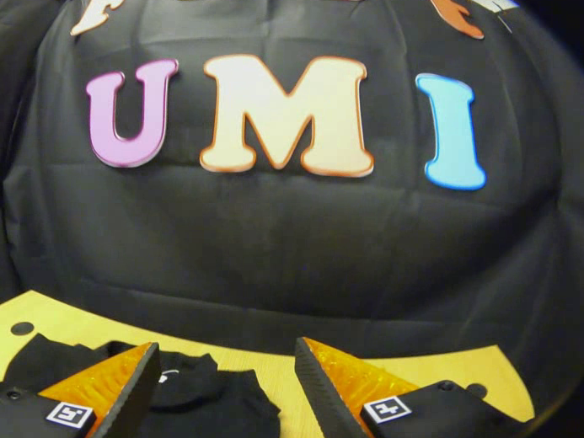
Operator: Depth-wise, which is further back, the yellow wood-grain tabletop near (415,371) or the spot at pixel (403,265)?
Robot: The spot at pixel (403,265).
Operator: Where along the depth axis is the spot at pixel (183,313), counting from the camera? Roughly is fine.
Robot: 24 inches.
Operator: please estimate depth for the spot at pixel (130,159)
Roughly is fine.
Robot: 22 inches.
